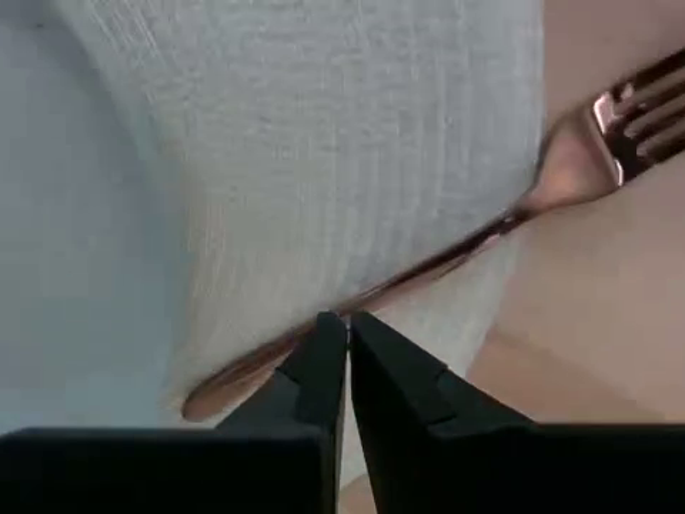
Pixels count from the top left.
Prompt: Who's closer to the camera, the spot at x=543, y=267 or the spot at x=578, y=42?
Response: the spot at x=578, y=42

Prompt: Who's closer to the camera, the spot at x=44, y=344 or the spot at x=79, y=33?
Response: the spot at x=79, y=33

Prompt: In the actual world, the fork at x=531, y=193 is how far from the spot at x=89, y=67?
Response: 125mm

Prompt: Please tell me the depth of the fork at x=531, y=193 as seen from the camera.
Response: 121mm

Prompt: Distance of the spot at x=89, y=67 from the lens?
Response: 125mm

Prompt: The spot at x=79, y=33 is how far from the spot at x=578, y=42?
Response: 127mm

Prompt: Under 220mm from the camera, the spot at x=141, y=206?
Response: yes

